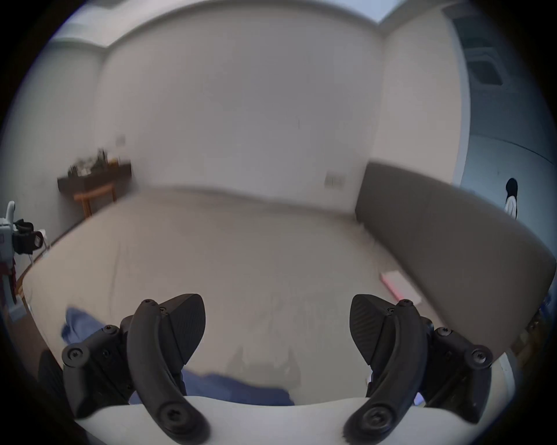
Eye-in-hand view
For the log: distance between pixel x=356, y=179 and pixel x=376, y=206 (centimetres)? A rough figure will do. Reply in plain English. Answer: approx 36cm
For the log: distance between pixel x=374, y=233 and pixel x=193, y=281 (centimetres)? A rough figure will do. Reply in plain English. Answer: approx 113cm
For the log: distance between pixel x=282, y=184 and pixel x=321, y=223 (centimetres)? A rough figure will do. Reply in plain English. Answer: approx 47cm
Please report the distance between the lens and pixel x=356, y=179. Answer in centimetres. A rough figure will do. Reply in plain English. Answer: Approximately 132cm.
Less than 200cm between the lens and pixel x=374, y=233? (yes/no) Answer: yes
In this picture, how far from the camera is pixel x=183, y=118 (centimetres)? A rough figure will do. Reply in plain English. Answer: That's 105cm.
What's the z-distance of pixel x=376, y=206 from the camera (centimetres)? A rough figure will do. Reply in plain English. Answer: It's roughly 106cm from the lens.
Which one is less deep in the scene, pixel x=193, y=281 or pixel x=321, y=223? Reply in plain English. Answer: pixel x=193, y=281
